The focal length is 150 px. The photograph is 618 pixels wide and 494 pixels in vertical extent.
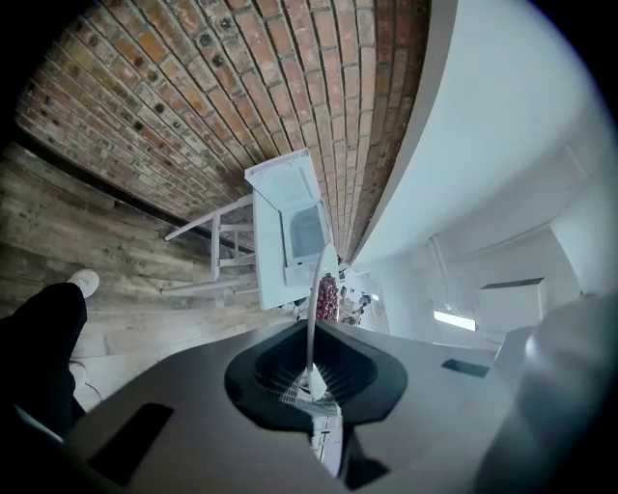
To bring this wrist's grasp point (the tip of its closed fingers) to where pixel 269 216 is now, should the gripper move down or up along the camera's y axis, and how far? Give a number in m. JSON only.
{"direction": "up", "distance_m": 0.208}

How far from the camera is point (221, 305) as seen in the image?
1.10 m

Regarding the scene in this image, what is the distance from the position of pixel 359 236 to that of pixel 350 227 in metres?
0.48

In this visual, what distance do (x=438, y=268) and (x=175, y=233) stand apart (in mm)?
3581

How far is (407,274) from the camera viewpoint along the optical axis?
3287 mm

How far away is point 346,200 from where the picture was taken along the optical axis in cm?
102.5

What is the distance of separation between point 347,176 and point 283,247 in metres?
0.55

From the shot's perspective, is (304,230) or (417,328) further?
(417,328)

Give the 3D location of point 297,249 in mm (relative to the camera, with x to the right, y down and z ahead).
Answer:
(-57, 4, 767)

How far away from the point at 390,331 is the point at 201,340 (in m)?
3.93

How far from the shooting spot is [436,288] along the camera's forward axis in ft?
7.76

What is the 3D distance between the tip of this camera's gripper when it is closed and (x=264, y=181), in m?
0.57

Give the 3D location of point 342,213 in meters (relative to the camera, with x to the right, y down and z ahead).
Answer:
(0.289, -0.303, 1.217)

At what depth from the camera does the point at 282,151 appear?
0.57 m

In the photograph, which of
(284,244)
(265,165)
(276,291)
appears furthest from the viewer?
(284,244)

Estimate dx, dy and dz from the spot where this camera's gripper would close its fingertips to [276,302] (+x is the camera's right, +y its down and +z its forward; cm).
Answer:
(-13.4, 15.9, 43.9)

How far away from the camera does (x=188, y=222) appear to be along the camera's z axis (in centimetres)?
87.5

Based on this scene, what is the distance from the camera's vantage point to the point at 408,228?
4.779ft

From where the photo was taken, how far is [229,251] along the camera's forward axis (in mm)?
1397

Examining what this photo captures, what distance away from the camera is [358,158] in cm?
66.3

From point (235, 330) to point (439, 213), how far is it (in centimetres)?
228.2

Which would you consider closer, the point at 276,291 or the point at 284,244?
the point at 276,291

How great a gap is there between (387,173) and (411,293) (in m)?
3.51

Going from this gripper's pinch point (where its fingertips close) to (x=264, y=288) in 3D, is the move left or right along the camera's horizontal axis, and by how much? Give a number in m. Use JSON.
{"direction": "left", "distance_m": 0.165}

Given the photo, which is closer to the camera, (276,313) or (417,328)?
(276,313)

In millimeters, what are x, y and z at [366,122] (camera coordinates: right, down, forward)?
(238, -523, 464)

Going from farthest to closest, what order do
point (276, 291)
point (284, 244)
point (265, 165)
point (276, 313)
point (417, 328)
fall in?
point (417, 328), point (276, 313), point (284, 244), point (276, 291), point (265, 165)
